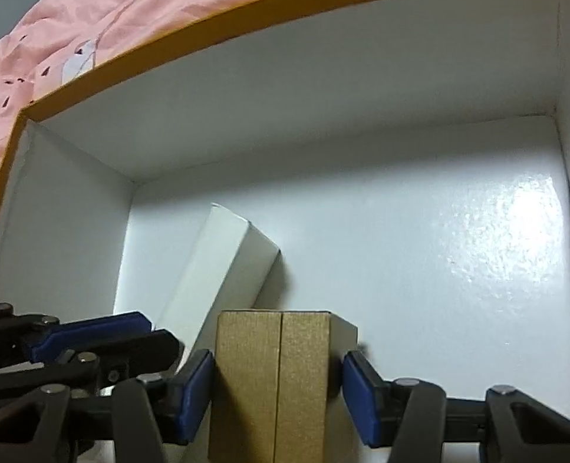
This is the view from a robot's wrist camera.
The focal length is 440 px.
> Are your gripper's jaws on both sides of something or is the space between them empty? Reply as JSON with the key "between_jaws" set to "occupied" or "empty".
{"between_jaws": "occupied"}
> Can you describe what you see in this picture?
A gripper with blue jaws is around a gold-brown box inside a white container with an orange-brown rim, with a long white box lying behind it and pink fabric outside.
> The spot at column 279, row 173 and the small gold box at pixel column 272, row 390: which is further from the camera? Answer in a sentence.
The spot at column 279, row 173 is the farther one.
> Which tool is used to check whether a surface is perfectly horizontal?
A spirit level
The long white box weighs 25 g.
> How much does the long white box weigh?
25 g
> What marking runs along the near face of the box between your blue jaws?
A thin dark line
